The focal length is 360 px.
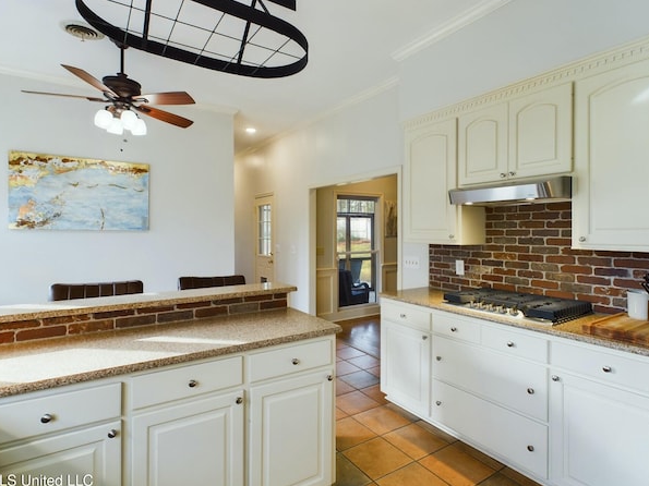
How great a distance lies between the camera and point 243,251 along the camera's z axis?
710cm

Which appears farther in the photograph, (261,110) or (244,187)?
(244,187)

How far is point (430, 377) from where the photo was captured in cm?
251

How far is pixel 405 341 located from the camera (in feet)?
8.84

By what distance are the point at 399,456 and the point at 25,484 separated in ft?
6.17

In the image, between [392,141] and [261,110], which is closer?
[392,141]

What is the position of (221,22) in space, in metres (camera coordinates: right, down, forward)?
(-0.75, -1.62, 2.66)

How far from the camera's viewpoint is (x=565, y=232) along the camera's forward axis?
2289mm

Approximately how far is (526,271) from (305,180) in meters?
3.22

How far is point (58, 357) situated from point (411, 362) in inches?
83.9

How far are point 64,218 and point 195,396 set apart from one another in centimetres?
311

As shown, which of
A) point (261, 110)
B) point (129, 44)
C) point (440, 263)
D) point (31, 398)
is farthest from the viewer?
point (261, 110)

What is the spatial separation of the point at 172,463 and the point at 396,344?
5.79ft

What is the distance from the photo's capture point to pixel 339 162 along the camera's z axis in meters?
4.37

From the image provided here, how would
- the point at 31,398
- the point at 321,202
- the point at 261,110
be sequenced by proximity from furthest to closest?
the point at 321,202, the point at 261,110, the point at 31,398

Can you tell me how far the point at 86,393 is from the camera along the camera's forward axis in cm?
130

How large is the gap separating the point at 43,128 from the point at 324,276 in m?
3.70

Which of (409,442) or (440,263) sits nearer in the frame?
(409,442)

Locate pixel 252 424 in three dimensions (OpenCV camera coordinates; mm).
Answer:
(-321, 812, 1614)

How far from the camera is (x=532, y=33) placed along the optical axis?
2173 mm

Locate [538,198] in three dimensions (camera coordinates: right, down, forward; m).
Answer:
(1.24, -0.26, 2.05)

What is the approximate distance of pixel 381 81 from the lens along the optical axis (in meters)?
3.61

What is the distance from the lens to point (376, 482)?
2026 mm
